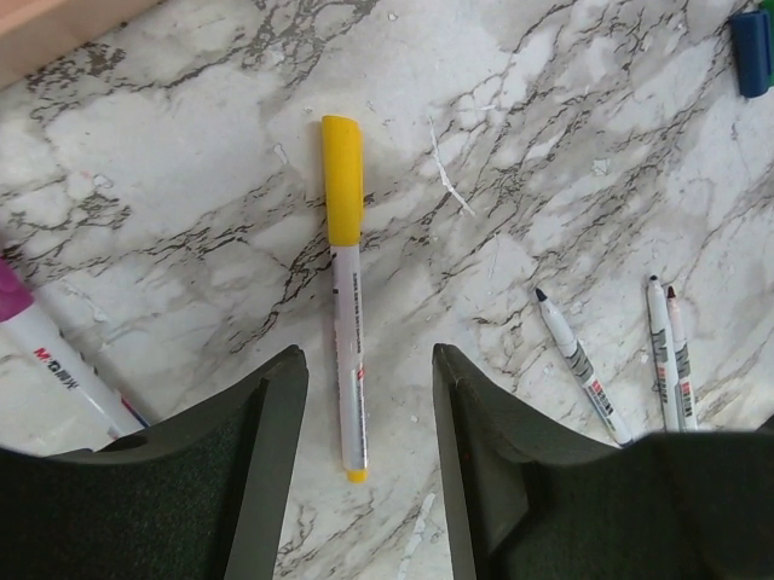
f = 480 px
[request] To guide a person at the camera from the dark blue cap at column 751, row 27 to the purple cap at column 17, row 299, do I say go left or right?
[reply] left
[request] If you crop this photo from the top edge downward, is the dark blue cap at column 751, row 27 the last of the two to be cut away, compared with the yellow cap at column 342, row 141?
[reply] no
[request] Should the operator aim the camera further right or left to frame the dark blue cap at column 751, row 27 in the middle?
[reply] right
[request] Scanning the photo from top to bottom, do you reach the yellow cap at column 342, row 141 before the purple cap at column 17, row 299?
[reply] yes
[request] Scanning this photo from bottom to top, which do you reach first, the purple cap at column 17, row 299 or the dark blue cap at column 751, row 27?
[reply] the purple cap
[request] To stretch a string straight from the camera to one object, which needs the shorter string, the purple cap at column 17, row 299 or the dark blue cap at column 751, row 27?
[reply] the purple cap
